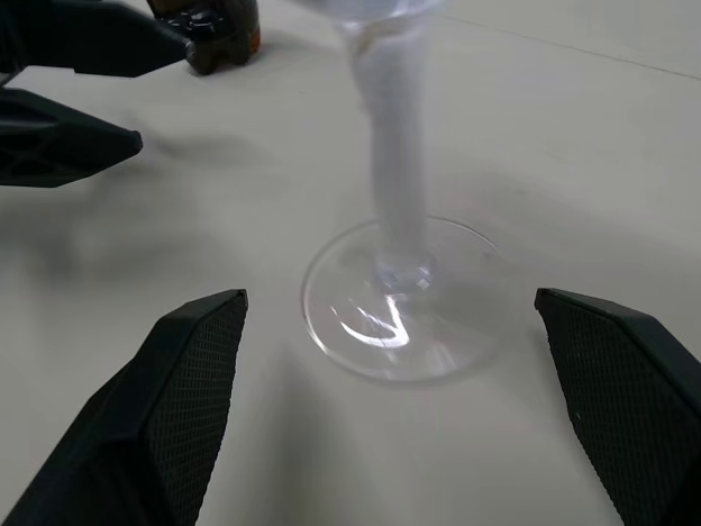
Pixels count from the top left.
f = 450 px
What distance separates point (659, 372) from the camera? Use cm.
About 6 cm
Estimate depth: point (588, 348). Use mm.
About 81 mm
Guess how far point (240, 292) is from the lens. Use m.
About 0.10 m
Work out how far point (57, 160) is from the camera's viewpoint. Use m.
About 0.13 m
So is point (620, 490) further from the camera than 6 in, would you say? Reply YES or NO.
NO
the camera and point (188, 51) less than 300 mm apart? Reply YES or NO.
YES
